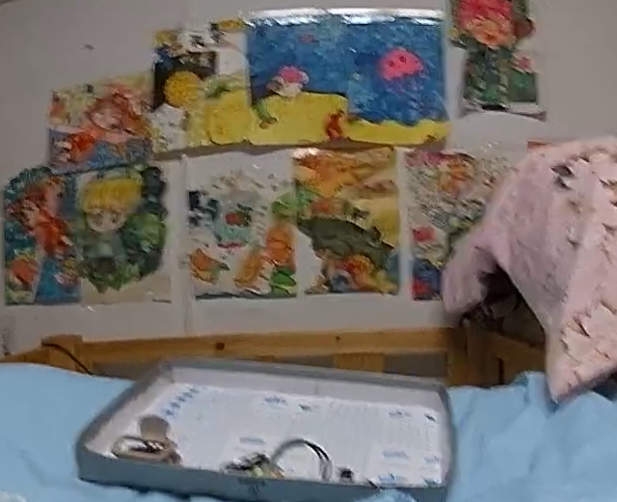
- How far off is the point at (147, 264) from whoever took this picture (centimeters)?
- ~149.4 centimeters.
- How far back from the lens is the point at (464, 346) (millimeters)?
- ~1370 millimeters.
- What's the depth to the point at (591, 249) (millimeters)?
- ~662 millimeters.
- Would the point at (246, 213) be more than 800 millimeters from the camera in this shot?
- Yes.
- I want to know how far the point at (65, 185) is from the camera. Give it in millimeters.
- ~1521 millimeters.
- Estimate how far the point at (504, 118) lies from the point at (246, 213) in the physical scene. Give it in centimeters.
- ~69.4 centimeters.
